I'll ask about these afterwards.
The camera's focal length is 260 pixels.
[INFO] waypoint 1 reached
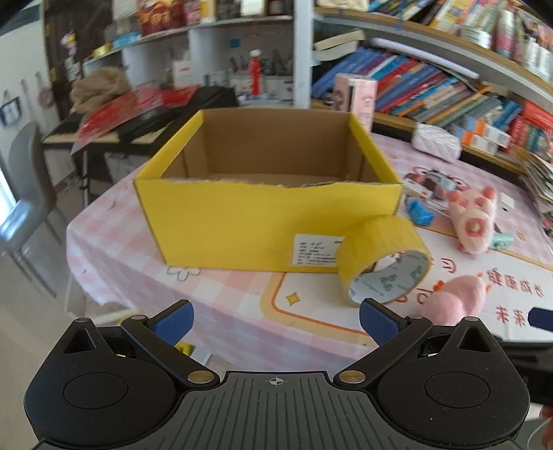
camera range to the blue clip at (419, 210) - 32.9 centimeters
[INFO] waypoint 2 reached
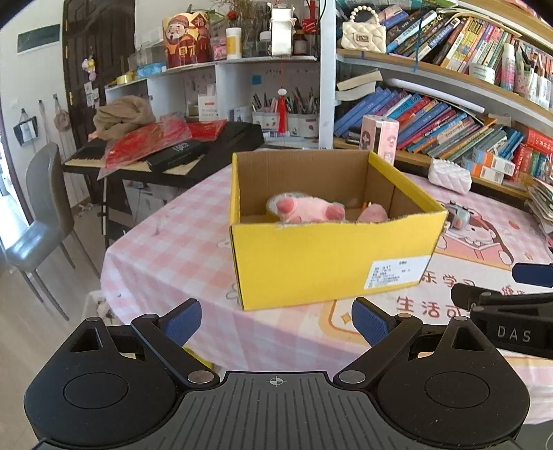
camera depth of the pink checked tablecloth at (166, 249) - 37.8 centimeters
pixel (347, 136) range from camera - 71.8 centimeters
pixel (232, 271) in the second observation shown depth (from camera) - 33.9 centimeters
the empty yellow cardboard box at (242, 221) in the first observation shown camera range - 22.8 centimeters
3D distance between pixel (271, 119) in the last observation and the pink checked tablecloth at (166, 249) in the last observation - 70.5 centimeters
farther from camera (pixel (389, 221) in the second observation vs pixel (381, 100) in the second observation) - Pixel (381, 100) in the second observation
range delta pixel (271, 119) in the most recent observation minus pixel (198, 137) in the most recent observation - 16.4 centimeters
